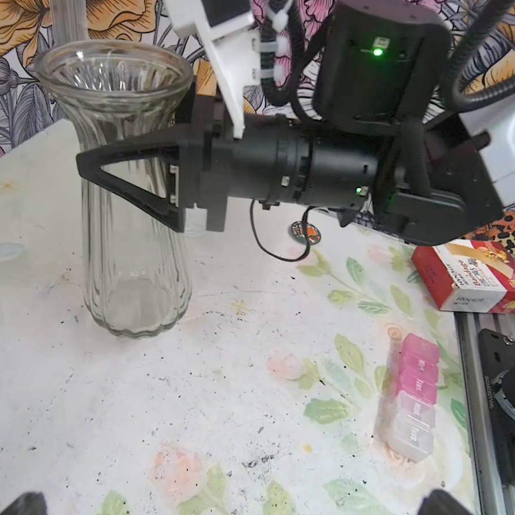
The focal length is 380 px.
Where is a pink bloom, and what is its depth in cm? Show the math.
Position in the image: (178, 470)
Edges: (158, 452), (197, 493)
Apparent size = sqrt((197 - 158)^2 + (493 - 452)^2) = 57 px
Actual size: about 4.9 cm
Distance = focal length * actual size / apparent size = 380 * 4.9 / 57 = 32.7 cm
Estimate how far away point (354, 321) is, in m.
0.500
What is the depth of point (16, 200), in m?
0.530
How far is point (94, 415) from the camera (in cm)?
36.1
